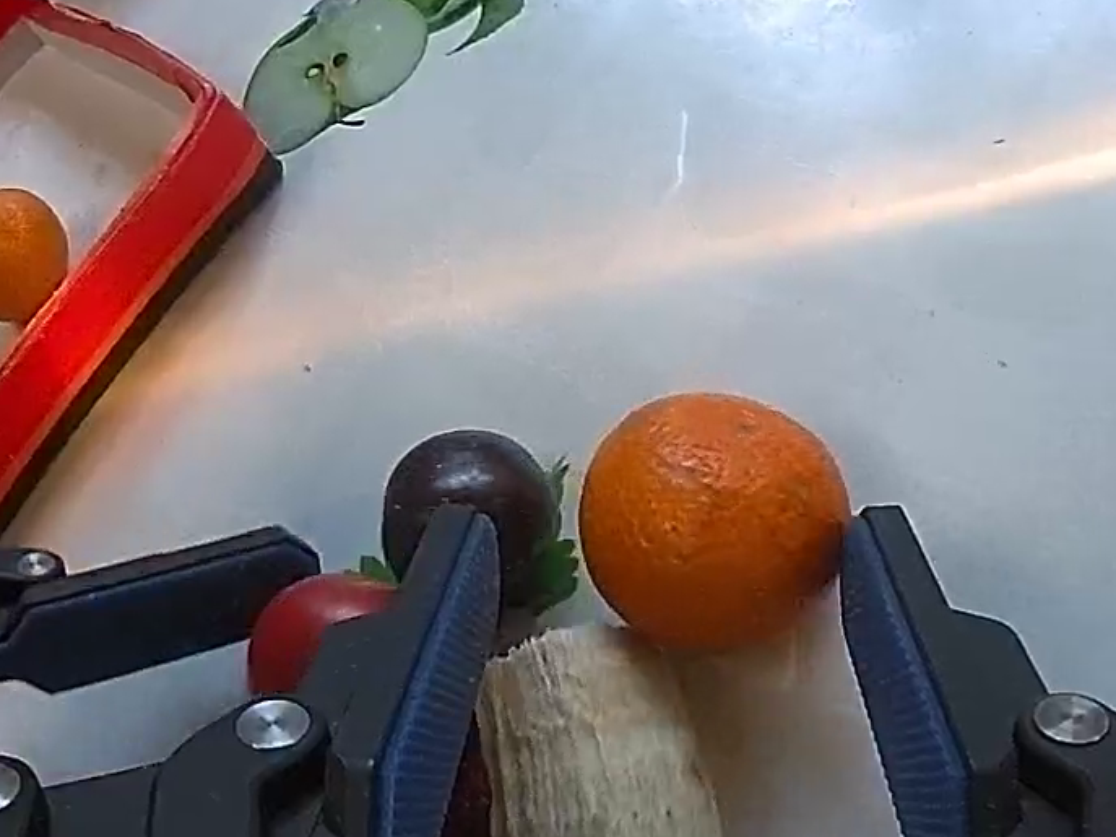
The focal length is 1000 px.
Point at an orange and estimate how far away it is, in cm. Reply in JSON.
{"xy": [713, 509], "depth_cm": 11.4}
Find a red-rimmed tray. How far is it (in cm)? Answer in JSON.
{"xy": [46, 99], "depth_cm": 30.0}
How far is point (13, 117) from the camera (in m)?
0.30
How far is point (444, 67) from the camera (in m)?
0.23
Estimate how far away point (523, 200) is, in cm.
20.1
